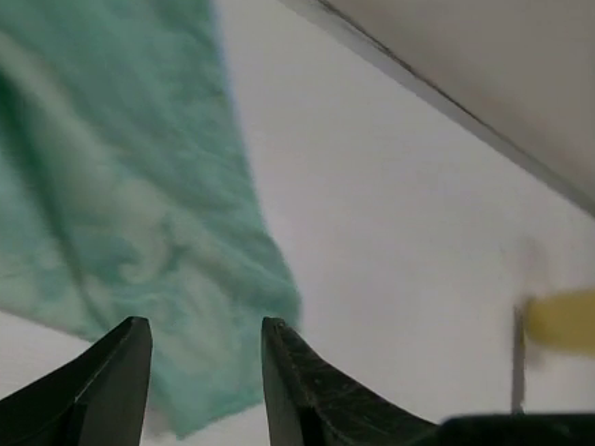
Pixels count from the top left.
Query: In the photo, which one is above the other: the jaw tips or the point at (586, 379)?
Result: The jaw tips.
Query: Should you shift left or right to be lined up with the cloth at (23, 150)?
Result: Left.
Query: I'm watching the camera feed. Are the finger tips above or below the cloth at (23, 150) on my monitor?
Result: Below.
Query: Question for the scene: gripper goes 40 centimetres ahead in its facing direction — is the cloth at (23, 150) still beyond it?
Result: No.
